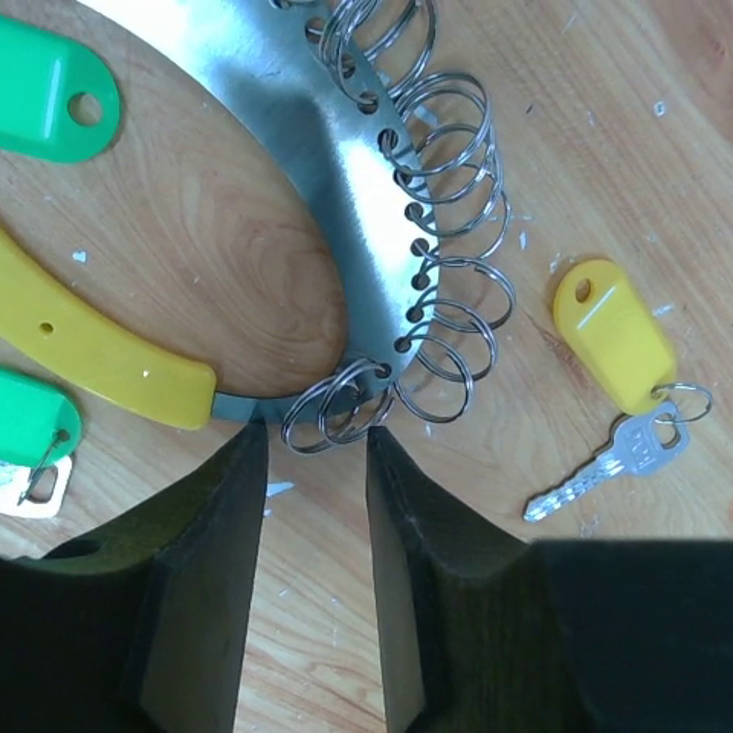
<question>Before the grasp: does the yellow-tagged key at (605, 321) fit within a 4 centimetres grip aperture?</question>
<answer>yes</answer>
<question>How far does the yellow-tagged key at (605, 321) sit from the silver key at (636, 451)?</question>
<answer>4.9 centimetres</answer>
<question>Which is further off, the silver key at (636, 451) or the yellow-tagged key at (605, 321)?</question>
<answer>the silver key</answer>
